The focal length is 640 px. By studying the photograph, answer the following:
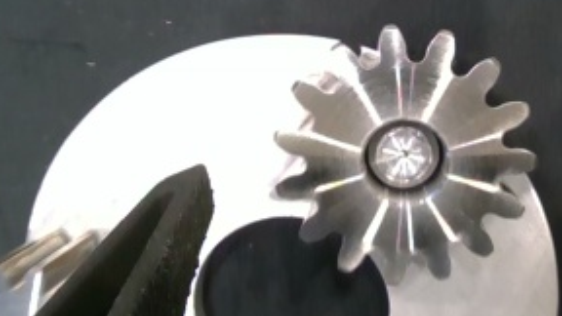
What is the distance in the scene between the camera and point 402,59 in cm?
11.7

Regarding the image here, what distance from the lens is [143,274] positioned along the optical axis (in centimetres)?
9.6

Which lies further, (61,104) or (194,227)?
(61,104)

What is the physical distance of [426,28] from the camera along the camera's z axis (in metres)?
0.150

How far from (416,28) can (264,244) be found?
6.7cm

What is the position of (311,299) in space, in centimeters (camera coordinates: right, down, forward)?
(0.8, 3.8, 16.7)

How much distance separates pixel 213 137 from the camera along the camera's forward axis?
0.157m

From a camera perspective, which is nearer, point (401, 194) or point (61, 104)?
point (401, 194)

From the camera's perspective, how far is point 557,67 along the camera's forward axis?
0.480 feet

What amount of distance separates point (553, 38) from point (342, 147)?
0.065 m

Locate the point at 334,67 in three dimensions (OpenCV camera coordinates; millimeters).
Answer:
(11, -17, 125)

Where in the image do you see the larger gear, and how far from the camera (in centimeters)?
(406, 149), 11.6 centimeters

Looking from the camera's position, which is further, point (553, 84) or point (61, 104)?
point (61, 104)

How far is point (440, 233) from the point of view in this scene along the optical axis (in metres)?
0.115

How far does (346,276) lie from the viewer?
0.165 meters

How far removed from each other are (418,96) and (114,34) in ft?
0.269

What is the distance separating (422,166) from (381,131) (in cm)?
1.0

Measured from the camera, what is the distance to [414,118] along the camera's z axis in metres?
0.115
